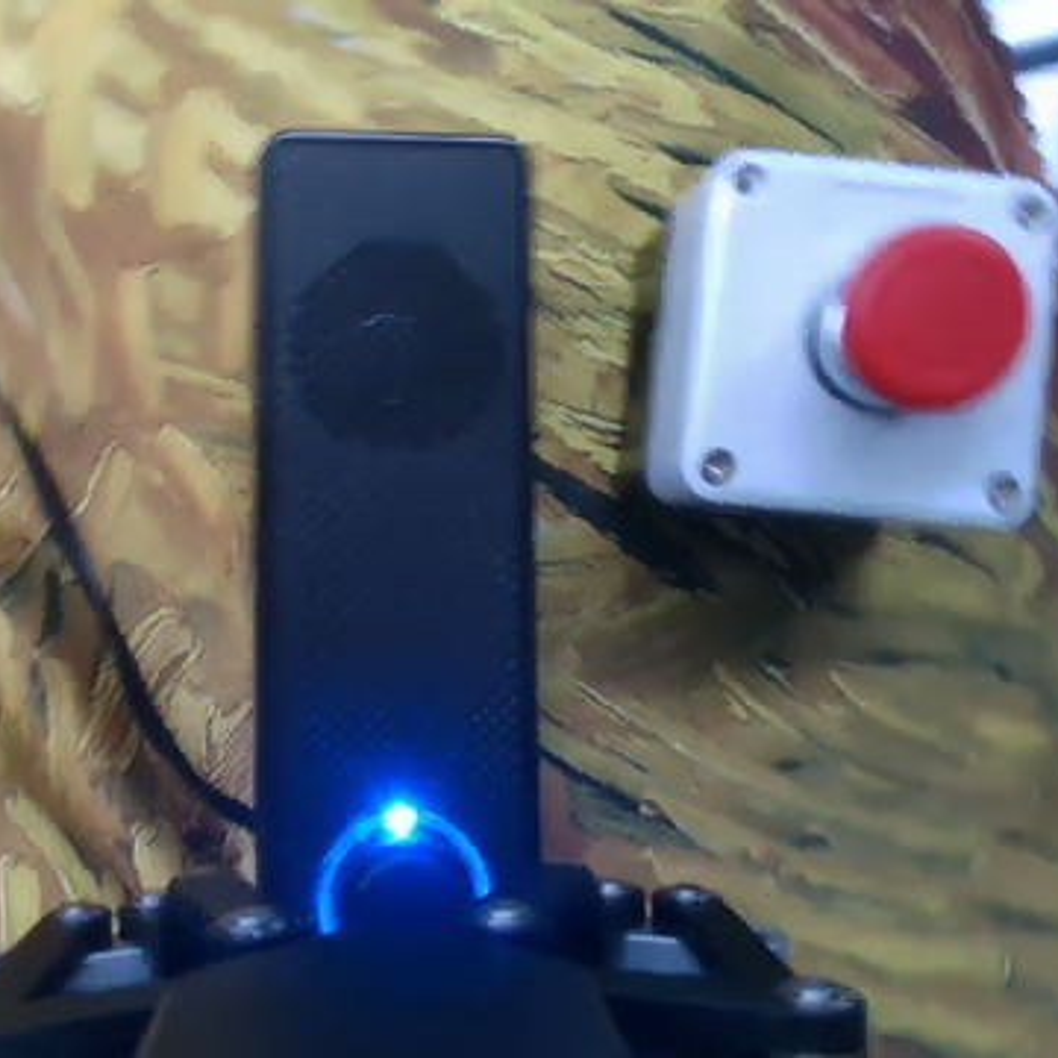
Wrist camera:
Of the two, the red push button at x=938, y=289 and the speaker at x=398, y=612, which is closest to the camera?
red push button
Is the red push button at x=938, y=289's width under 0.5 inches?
no
